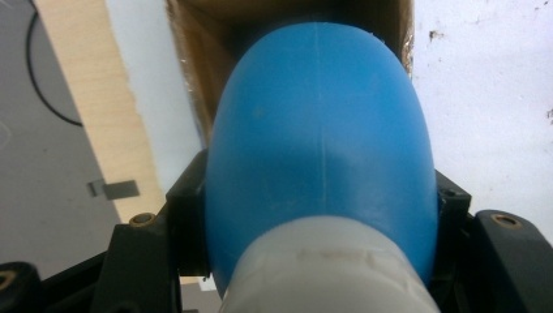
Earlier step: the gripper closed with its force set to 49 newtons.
- How far into the scene is the spot at (423,16), counting from the camera, in mm?
- ~258 millimetres
- Quick one: the bottle at (320,145) nearer the lens than the spot at (454,81)?
- Yes
- So how far is the bottle at (320,145) from the spot at (145,183), in mm?
- ~336 millimetres
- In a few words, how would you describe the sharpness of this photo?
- Slightly soft and grainy.
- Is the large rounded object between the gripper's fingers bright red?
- No, it is blue.
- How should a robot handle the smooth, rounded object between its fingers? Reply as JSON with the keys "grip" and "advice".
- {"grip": "firm but gentle", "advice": "Hold it evenly from both sides and move slowly so the smooth surface does not slip."}
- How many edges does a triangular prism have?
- A triangular prism has nine edges.
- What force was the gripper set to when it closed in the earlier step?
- The gripper force was set to 49 newtons.
